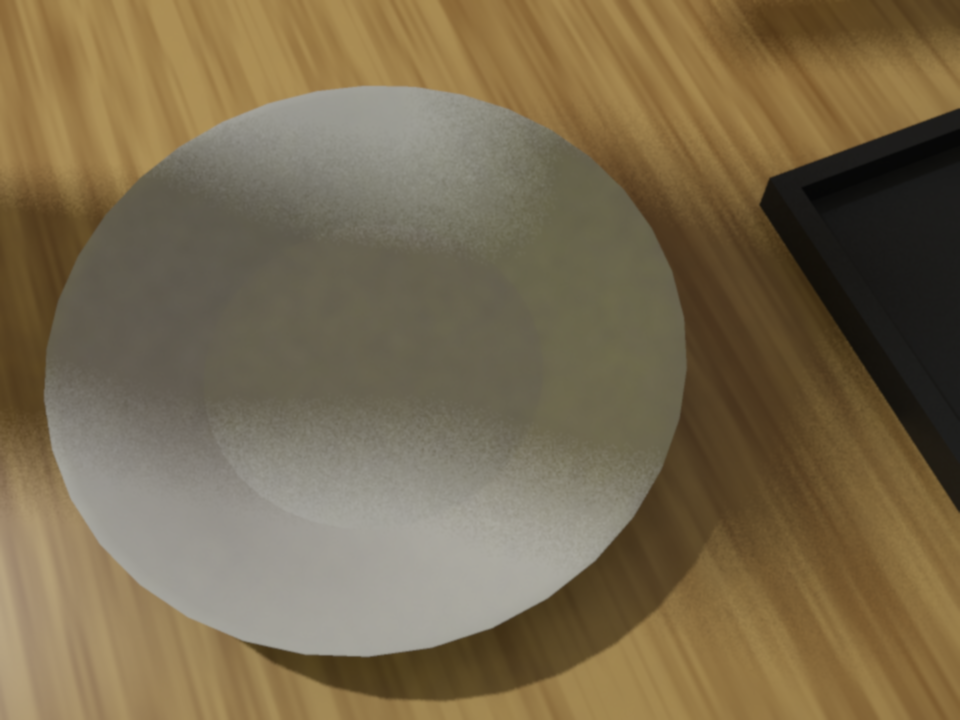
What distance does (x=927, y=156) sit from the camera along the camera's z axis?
0.331 m

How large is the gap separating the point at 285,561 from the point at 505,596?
5.6 centimetres

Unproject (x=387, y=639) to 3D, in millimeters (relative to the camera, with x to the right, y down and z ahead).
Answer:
(-21, 63, 248)

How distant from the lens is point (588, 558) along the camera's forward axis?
0.256m

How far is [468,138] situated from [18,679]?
0.186 meters

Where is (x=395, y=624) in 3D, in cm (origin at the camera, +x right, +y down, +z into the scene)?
(-1.9, 6.1, 25.2)

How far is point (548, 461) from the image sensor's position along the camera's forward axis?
0.283 m

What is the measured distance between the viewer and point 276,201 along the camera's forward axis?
31.8 cm

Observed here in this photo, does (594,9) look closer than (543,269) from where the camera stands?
No

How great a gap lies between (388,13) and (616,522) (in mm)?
195

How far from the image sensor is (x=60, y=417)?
274 millimetres

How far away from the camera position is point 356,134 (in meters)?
0.320

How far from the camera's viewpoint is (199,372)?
30.0 centimetres

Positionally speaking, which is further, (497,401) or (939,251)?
(939,251)

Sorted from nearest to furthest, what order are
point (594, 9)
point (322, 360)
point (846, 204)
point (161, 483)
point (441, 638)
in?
point (441, 638) < point (161, 483) < point (322, 360) < point (846, 204) < point (594, 9)

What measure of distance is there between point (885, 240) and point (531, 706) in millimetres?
167

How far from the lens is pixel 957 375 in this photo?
29.9 centimetres

